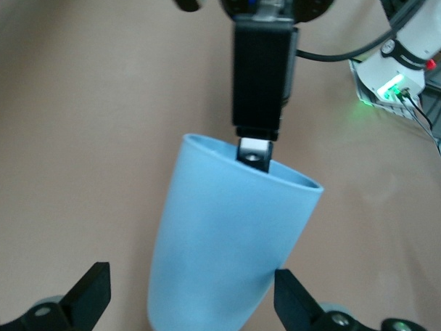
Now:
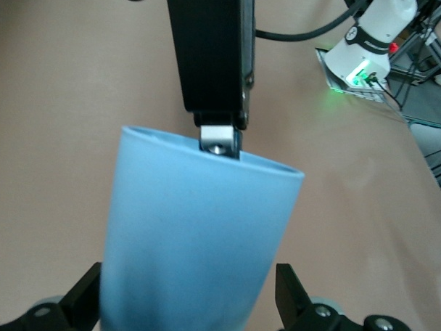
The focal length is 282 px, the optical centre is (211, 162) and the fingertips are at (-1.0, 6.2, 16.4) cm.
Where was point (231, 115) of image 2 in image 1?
[268, 131]
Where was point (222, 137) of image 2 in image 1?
[258, 148]
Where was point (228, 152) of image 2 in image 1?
[261, 160]
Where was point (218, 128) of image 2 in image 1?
[256, 141]
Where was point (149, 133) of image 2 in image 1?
[200, 140]
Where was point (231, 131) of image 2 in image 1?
[266, 144]
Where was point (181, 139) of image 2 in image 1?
[222, 144]
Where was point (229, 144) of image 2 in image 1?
[263, 154]
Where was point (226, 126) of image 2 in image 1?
[263, 140]
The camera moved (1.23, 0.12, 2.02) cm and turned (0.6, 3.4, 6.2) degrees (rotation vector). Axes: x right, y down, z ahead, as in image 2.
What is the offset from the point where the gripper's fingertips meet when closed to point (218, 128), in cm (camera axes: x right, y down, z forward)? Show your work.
Match in image 1: (256, 141)
Lens distortion: small
Without the rotation = (256, 141) rotated by (-0.6, -3.4, -6.2) degrees = (237, 140)
Parallax in x = 237 - 218 = 19 px
Pixels from centre = 237 - 211 = 26 px
Depth = (focal length · move right - pixels from centre · move ahead) / parallax = (282 · 1.23 - 26 · 2.02) / 19 = (346.86 - 52.52) / 19 = 294.34 / 19 = 15.5 cm
Right of the camera = (x - centre x) · depth / focal length = (218 - 211) · 15.5 / 282 = 0.4 cm
Down from the camera = (y - centre y) · depth / focal length = (128 - 162) · 15.5 / 282 = -1.9 cm
Offset = (right, down, depth) - fingertips = (0.4, -1.9, 15.5) - (-1.0, 6.2, 16.4) = (1.4, -8.1, -0.9) cm
Would closing now pinch that exact spot? no
